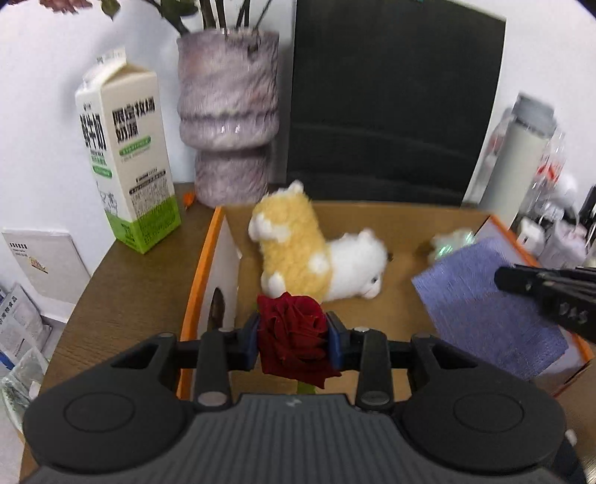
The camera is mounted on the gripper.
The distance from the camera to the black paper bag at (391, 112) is 11.1in.
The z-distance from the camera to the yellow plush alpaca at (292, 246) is 8.7in.
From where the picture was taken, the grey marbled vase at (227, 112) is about 10.7in away.
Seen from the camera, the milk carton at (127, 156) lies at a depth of 9.0in.
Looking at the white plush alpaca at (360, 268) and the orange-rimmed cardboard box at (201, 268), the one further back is the white plush alpaca.
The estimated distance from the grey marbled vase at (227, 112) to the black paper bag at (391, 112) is 7.3in.
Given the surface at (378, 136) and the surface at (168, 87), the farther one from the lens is the surface at (168, 87).
